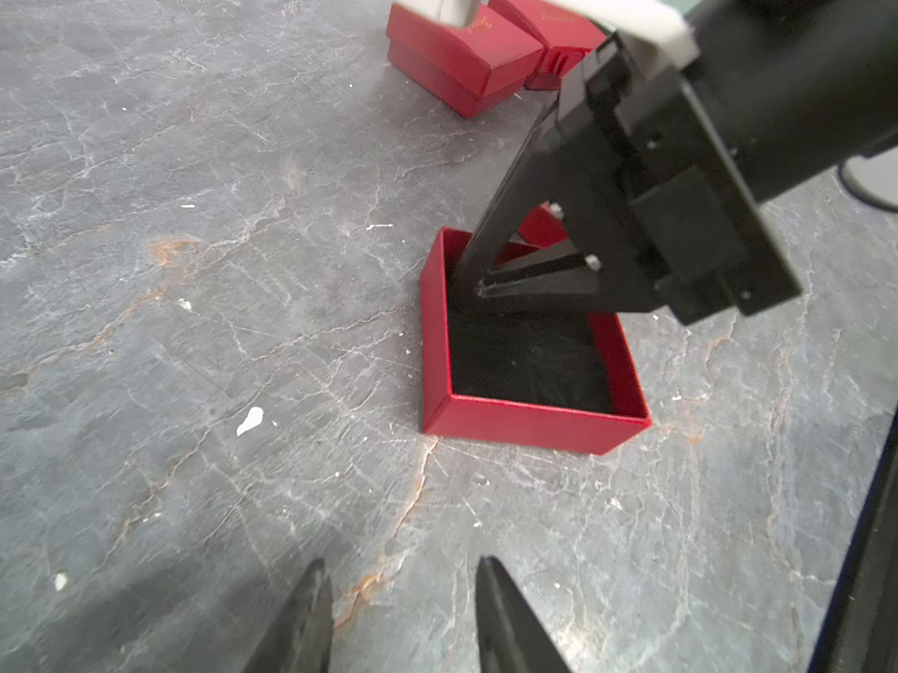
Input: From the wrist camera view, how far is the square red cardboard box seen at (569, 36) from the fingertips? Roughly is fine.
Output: It measures 39 centimetres.
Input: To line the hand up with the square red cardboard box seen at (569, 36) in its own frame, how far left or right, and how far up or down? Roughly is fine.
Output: The gripper should go 14 centimetres to the right and 13 centimetres up.
